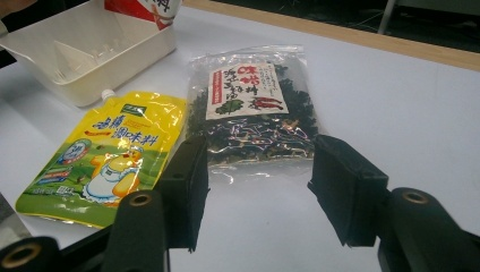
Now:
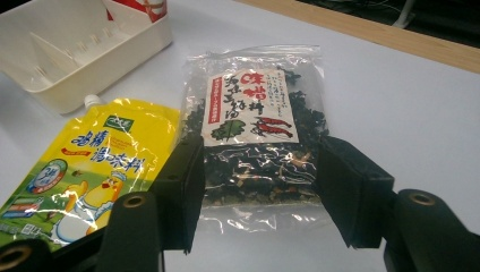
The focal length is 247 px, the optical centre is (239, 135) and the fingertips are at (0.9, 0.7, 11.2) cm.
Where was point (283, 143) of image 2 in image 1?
[276, 113]
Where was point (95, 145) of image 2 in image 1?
[114, 127]
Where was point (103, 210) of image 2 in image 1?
[125, 173]
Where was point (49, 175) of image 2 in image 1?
[76, 150]
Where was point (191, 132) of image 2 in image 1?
[198, 111]
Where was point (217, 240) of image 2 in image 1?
[224, 190]
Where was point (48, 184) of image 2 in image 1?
[75, 156]
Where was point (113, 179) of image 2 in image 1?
[132, 151]
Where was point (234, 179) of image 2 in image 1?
[237, 142]
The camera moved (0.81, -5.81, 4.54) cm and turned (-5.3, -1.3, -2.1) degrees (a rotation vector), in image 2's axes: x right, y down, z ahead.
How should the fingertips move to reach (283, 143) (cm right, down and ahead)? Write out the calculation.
In image 1: (276, 113)
Lens distortion: small
With the camera's turn undone = (276, 113) rotated by (5.3, 1.3, 2.1) degrees = (283, 91)
Disparity in y = 91 - 143 = -52 px
Pixels from centre = 91 - 135 = -44 px
Depth = (focal length * move down - pixels from centre * move ahead) / disparity = (247 * (-5.81) - (-44) * 4.54) / (-52) = (-1435.07 - (-199.76)) / (-52) = -1235.31 / (-52) = 23.8 cm
Right of the camera = (x - centre x) * depth / focal length = (283 - 239) * 23.8 / 247 = 4.2 cm
Down from the camera = (y - centre y) * depth / focal length = (143 - 135) * 23.8 / 247 = 0.8 cm
Offset = (right, down, depth) - fingertips = (4.2, 0.8, 23.8) - (0.9, 0.7, 11.2) = (3.3, 0.1, 12.6) cm
Is that point where the fingertips would close? no
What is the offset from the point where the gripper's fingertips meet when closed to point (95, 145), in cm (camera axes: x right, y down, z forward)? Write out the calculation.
In image 1: (114, 127)
Lens distortion: small
With the camera's turn undone = (114, 127) rotated by (5.3, 1.3, 2.1) degrees = (121, 100)
Disparity in y = 100 - 145 = -45 px
Pixels from centre = 100 - 135 = -35 px
Depth = (focal length * move down - pixels from centre * move ahead) / disparity = (247 * (-5.81) - (-35) * 4.54) / (-45) = (-1435.07 - (-158.9)) / (-45) = -1276.17 / (-45) = 28.4 cm
Right of the camera ~ -16.7 cm
Down from the camera ~ 1.1 cm
Offset = (right, down, depth) - fingertips = (-16.7, 1.1, 28.4) - (0.9, 0.7, 11.2) = (-17.6, 0.4, 17.2) cm
Is that point where the fingertips would close? no
